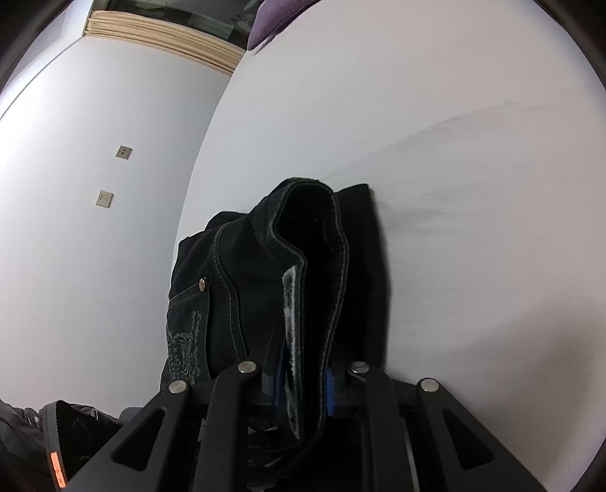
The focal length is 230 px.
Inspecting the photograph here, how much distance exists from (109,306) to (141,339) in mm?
225

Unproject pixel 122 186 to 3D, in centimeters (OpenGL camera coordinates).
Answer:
(-93.8, 39.4, -89.0)

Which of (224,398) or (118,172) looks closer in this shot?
(224,398)

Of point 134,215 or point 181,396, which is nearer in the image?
point 181,396

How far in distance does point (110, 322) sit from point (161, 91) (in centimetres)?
151.9

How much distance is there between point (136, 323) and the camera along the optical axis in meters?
0.880

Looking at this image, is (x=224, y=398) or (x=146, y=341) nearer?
(x=224, y=398)

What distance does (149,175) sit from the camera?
1009 millimetres

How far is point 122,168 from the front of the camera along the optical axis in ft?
2.913

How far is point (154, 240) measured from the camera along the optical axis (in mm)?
1000

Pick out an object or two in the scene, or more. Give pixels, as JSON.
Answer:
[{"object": "white bed", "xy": [454, 151]}]

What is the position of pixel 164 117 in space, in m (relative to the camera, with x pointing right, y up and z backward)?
(-0.910, 0.949, -1.099)

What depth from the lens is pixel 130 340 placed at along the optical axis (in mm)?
844

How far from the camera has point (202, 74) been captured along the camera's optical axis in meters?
1.306

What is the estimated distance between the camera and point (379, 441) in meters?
0.047

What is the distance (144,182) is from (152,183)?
0.043 metres

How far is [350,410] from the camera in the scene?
0.222ft

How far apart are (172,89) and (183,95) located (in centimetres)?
11.3
